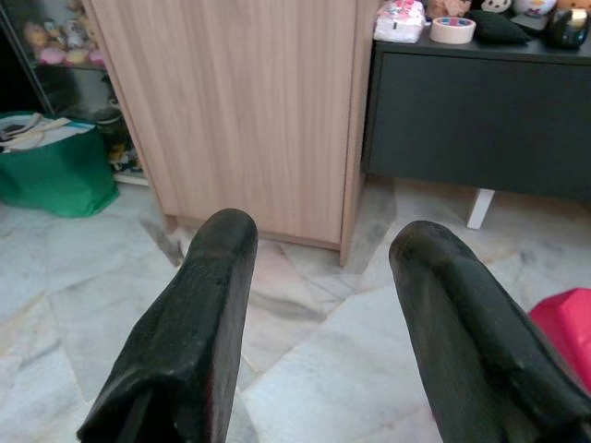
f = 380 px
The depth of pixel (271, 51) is 0.724 metres.
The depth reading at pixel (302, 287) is 1.028 metres.
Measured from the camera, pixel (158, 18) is 0.739 metres away.
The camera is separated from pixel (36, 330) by 0.941 metres.
